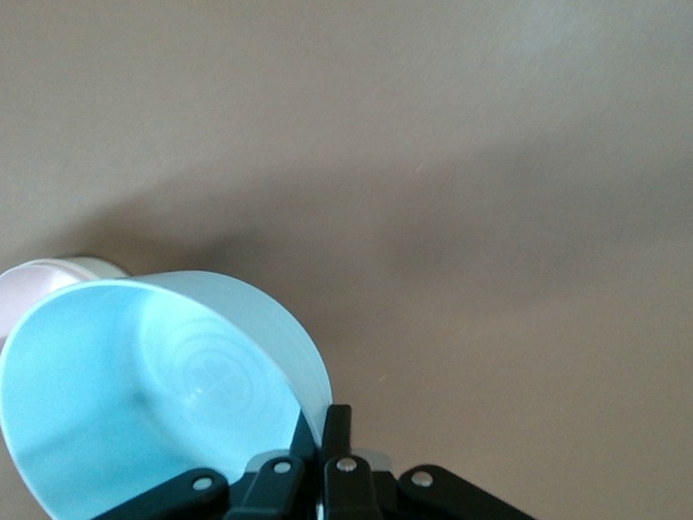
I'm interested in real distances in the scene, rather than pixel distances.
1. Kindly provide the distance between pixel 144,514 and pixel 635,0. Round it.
36 cm
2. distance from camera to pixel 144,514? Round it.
10 cm
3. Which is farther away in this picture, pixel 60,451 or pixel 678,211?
pixel 678,211
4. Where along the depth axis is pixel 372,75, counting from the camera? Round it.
31 cm
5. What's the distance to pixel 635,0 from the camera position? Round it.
28 cm
